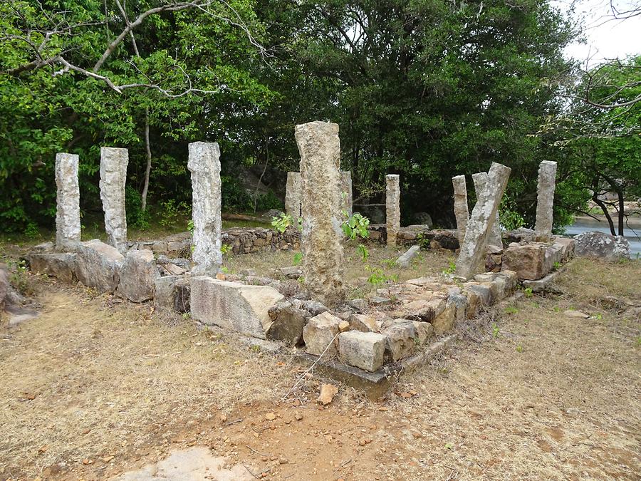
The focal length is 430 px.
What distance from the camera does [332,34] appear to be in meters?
16.0

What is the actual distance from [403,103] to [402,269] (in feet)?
27.4

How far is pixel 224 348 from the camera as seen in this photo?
14.6 ft

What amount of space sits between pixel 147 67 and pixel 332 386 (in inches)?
454

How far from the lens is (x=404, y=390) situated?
3666mm

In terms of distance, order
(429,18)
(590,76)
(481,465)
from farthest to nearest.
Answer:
(429,18) → (590,76) → (481,465)

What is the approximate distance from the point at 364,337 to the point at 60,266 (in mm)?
6142

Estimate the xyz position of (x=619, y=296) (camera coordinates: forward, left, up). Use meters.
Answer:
(6.82, -4.81, -0.89)

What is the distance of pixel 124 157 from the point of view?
28.3ft

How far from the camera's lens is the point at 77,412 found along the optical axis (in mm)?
3414

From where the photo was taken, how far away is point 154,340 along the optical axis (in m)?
4.85

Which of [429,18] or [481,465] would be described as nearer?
[481,465]

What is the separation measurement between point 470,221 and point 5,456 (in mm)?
6420

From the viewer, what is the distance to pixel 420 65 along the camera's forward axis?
1398 centimetres

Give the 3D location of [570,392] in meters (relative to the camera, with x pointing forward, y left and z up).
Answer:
(3.73, -2.19, -1.34)

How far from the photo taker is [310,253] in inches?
191

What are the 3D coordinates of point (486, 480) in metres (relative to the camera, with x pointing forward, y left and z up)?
(2.59, -1.01, -1.46)

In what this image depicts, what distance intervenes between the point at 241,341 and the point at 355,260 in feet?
18.6

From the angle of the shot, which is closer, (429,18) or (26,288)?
(26,288)

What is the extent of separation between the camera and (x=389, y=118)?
48.7ft

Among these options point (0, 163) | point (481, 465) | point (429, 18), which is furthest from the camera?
point (429, 18)

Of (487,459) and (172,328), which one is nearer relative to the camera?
(487,459)

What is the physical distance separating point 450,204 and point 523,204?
9.54 feet
